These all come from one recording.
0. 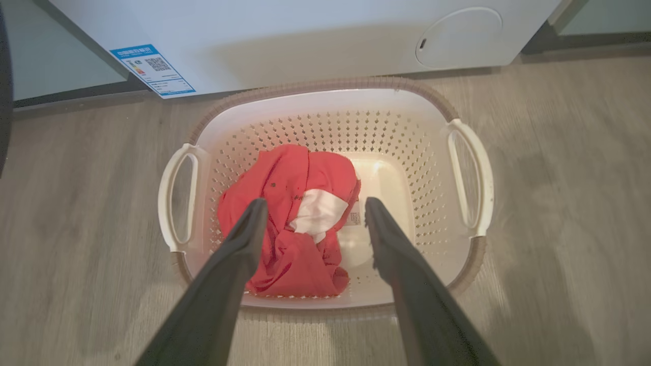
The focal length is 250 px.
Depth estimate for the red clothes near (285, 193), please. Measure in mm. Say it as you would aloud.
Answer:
two hundred ninety-three millimetres
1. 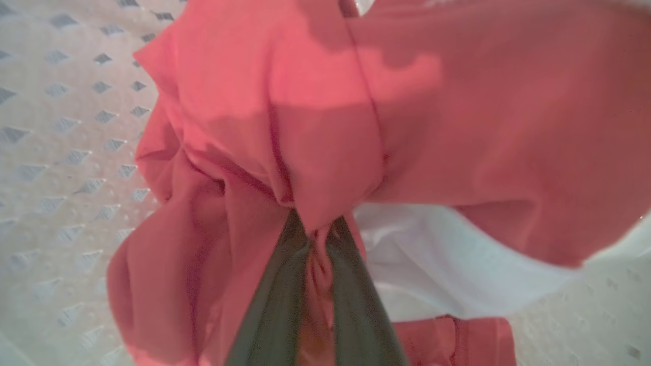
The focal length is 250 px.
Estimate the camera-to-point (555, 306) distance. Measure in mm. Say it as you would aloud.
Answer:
one hundred sixty-four millimetres
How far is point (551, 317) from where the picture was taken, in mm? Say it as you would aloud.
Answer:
one hundred sixty-seven millimetres
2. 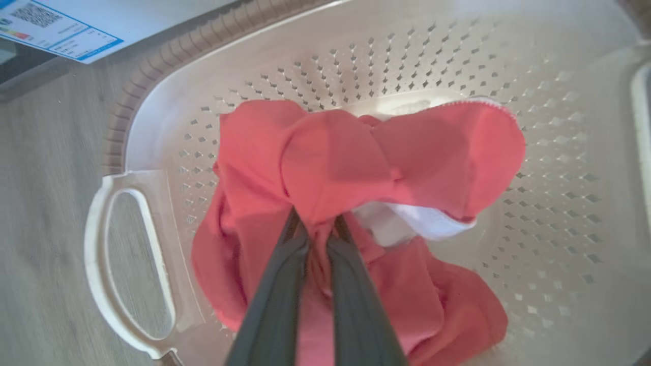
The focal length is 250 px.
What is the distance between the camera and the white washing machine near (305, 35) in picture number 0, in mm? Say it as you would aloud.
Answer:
three hundred twenty-three millimetres
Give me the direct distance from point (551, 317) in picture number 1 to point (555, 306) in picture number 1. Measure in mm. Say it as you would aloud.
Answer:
ten millimetres
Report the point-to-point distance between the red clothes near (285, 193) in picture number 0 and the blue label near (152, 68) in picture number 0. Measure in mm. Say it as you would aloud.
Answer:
two hundred ninety-one millimetres
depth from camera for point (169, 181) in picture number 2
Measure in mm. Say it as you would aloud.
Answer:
one hundred eighty-seven millimetres
